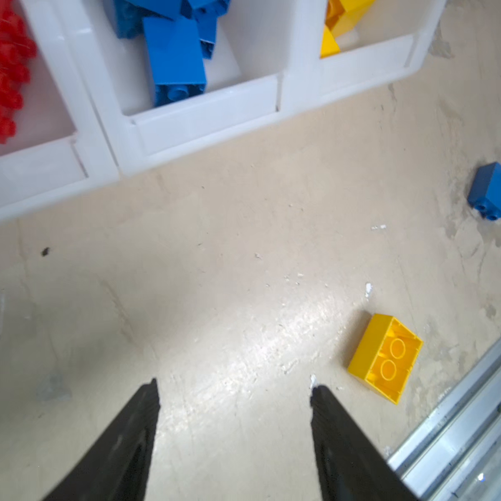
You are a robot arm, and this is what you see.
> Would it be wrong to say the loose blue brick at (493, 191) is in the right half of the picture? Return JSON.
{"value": "no"}
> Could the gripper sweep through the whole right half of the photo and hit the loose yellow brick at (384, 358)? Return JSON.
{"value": "yes"}
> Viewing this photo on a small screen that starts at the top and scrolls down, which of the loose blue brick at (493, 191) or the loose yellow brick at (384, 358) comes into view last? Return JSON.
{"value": "the loose yellow brick"}
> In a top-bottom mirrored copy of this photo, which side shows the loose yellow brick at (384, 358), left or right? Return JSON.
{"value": "right"}
